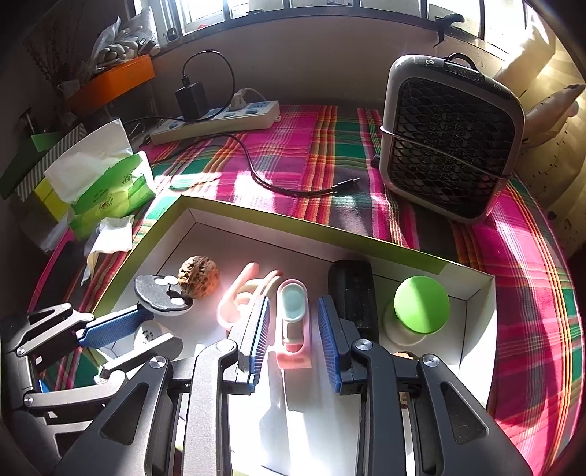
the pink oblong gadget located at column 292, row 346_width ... 1.8 centimeters
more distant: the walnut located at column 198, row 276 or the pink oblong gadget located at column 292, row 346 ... The walnut
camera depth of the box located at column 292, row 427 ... 9.5 centimeters
